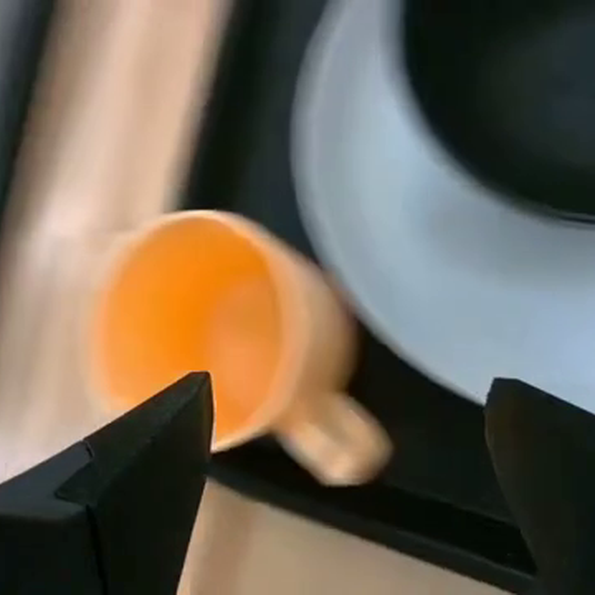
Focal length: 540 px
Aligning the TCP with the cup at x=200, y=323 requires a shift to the left.
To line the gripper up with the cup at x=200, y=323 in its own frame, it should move 5.8 centimeters to the left and 4.0 centimeters down.
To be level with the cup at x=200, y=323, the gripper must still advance 13.8 centimeters.
